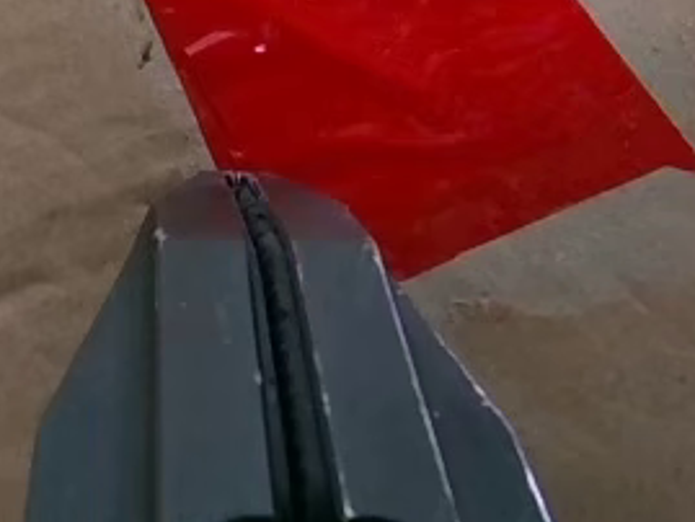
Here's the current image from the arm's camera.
Camera-to-red tape at (x=370, y=37) range? [inches] Tell me briefly. Answer: Roughly 4.7 inches.
Camera-to-surface at (x=171, y=350) range? [inches] Tell me briefly. Answer: Roughly 2.5 inches.
Camera-to-surface at (x=456, y=448) range? [inches] Tell me briefly. Answer: Roughly 2.6 inches.
Camera-to-surface at (x=135, y=262) range? [inches] Tell me briefly. Answer: Roughly 3.0 inches.
